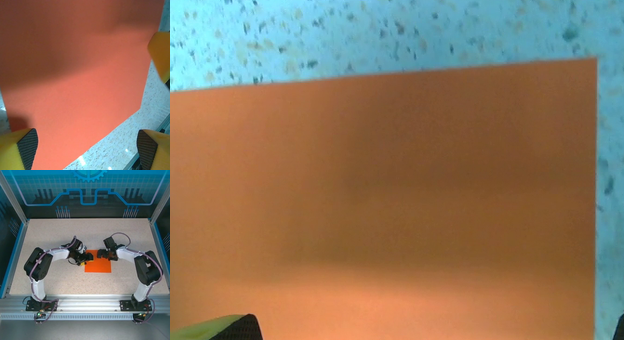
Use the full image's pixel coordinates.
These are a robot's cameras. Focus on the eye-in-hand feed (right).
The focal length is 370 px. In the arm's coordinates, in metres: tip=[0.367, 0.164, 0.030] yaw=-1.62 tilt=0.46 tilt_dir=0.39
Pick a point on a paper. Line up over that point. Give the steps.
Paper: pixel (375, 241)
Going straight down, the gripper lands at: (449, 306)
Error right in the picture: about -0.024 m
Error up in the picture: about 0.020 m
Picture right, in the arm's axes = (cos(yaw), sin(yaw)) = (cos(-1.62), sin(-1.62)) = (-0.049, -0.999)
Picture up, in the arm's axes = (-sin(yaw), cos(yaw)) = (0.999, -0.049)
Move = error right * picture right + error up * picture up = -0.024 * (-0.049, -0.999) + 0.020 * (0.999, -0.049) = (0.021, 0.023) m
Goal = tip + move = (0.367, 0.164) + (0.021, 0.023) = (0.388, 0.187) m
Length of the move = sqrt(0.021^2 + 0.023^2) = 0.031 m
Lined up before the move (within 0.02 m)? 0.031 >= 0.02, so no
